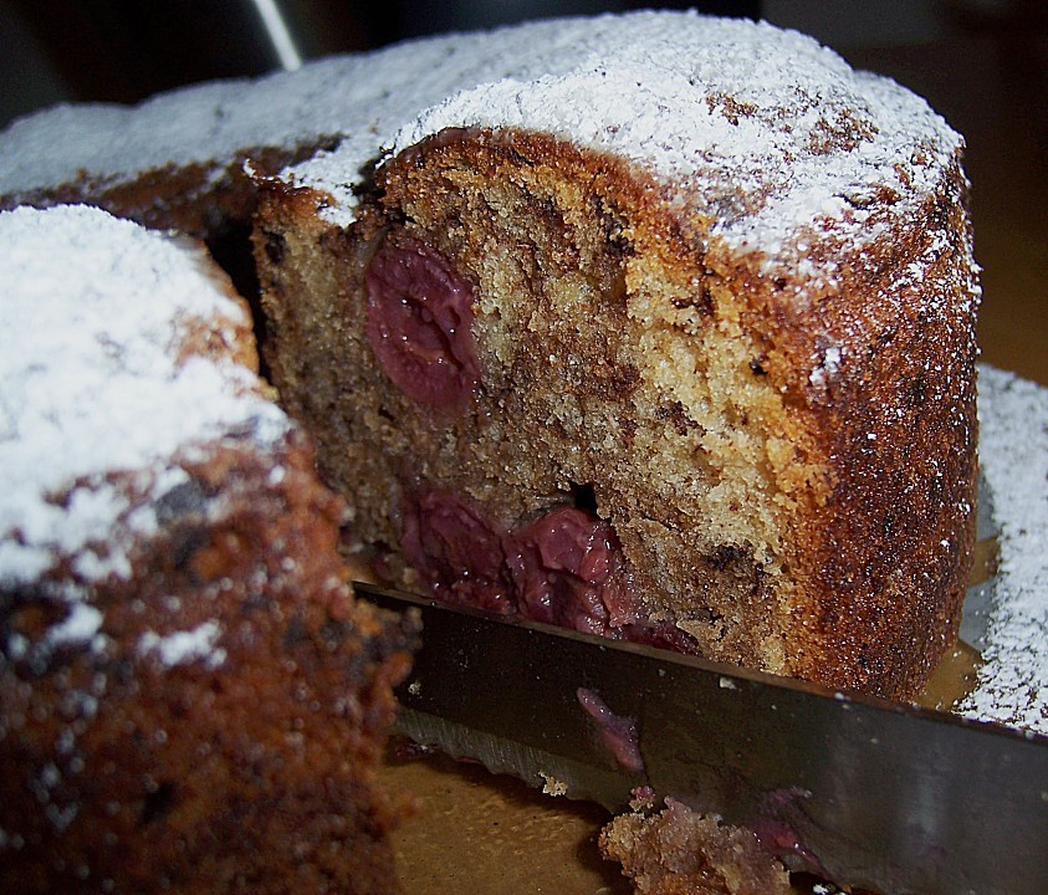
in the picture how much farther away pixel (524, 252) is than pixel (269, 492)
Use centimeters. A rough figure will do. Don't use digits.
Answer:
five centimetres
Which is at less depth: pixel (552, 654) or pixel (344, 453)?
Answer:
pixel (552, 654)
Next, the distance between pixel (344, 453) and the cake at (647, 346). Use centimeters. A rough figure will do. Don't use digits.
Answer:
six centimetres
